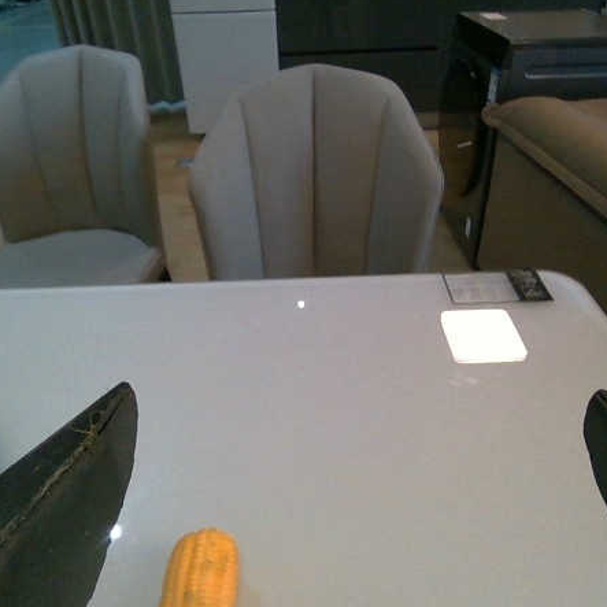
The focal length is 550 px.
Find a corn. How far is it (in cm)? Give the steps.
Position in the image: (203, 562)
Endpoints: (167, 567), (237, 567)
Apparent span = 237 − 167 = 70 px
Real span ≈ 4.7 cm
Distance from the camera = focal length × real span ÷ apparent span = 550 × 4.7 ÷ 70 = 36.9 cm
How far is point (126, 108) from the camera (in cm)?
128.3
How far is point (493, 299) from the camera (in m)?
0.75
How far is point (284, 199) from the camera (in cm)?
109.6
